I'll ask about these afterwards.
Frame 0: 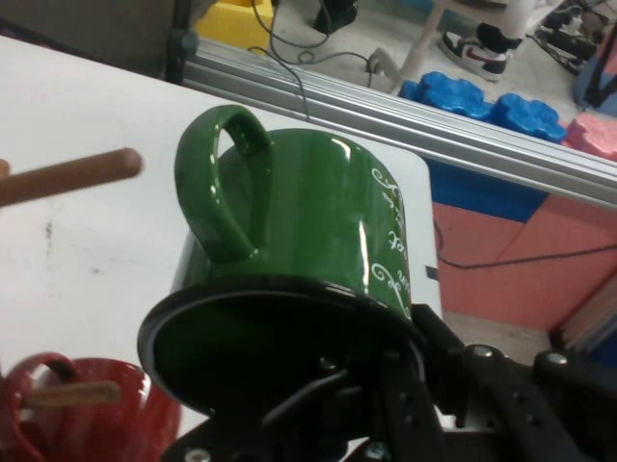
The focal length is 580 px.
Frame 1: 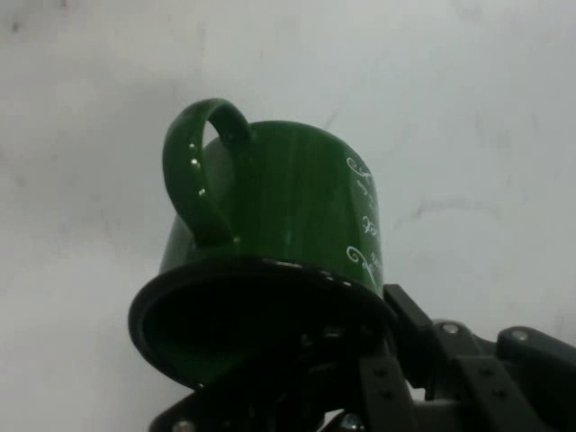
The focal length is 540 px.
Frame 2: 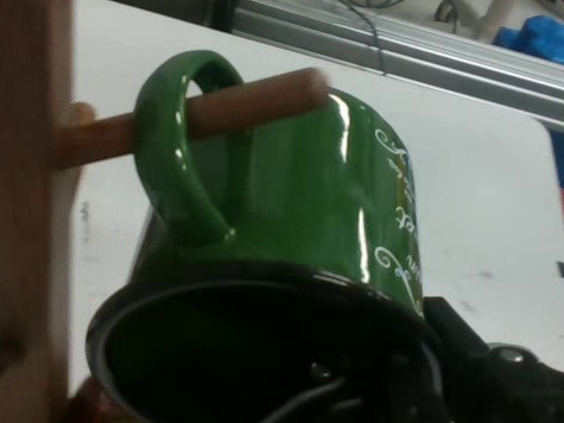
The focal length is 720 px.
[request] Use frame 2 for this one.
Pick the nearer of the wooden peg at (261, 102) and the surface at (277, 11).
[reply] wooden peg at (261, 102)
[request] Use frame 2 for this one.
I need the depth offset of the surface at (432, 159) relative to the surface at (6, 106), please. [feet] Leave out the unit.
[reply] 1.6
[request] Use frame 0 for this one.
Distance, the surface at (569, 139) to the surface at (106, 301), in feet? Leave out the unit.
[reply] 3.3
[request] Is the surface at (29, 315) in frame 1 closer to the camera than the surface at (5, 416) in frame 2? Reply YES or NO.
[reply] NO
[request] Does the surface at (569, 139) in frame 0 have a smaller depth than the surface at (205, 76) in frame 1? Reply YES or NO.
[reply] NO
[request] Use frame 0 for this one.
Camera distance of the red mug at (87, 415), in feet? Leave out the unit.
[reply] 1.0
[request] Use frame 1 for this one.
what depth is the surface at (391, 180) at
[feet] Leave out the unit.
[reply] 1.2
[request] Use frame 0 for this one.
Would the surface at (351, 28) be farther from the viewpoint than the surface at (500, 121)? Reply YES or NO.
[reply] YES
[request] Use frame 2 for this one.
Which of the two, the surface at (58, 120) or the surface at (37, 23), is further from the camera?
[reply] surface at (58, 120)
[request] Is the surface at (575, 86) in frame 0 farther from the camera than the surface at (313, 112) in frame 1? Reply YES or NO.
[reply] YES
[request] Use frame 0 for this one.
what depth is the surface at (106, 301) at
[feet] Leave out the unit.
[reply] 1.6
